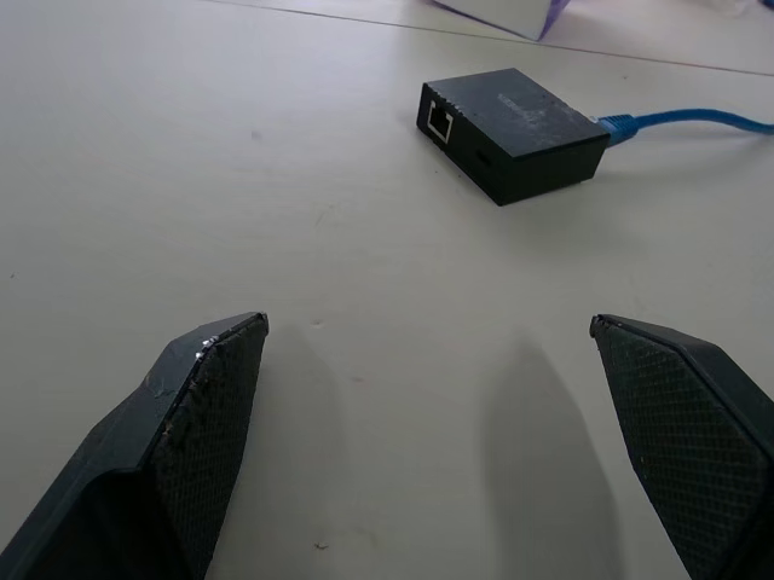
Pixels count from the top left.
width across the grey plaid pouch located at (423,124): not in frame
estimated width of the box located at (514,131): 2.7 inches
